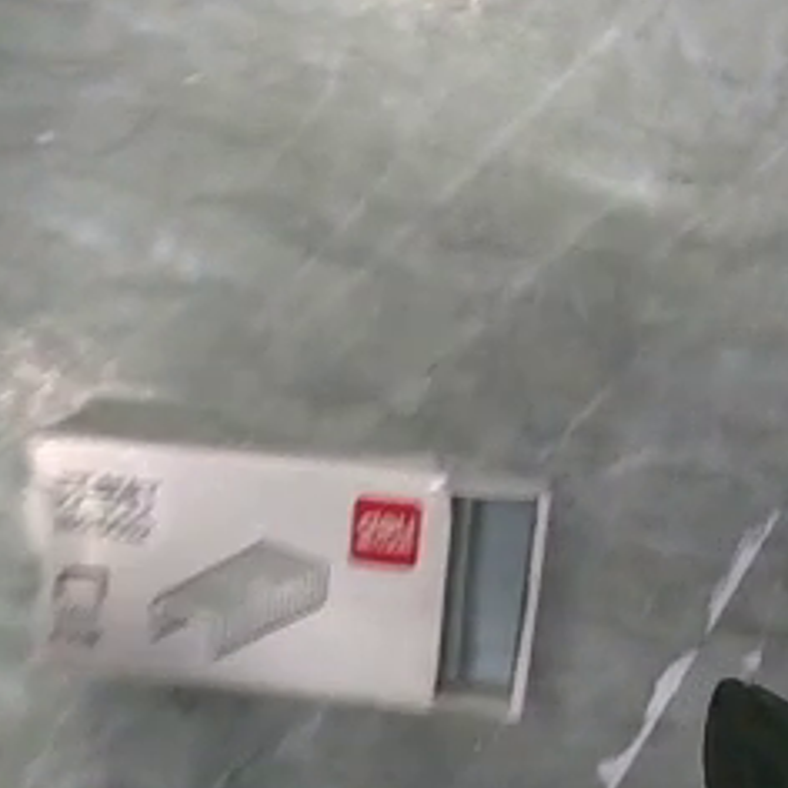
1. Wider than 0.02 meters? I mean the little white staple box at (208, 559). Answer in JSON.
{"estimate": true}
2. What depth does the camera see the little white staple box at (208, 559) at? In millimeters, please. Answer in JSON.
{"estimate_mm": 166}
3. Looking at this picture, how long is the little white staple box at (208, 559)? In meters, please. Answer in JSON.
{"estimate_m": 0.067}
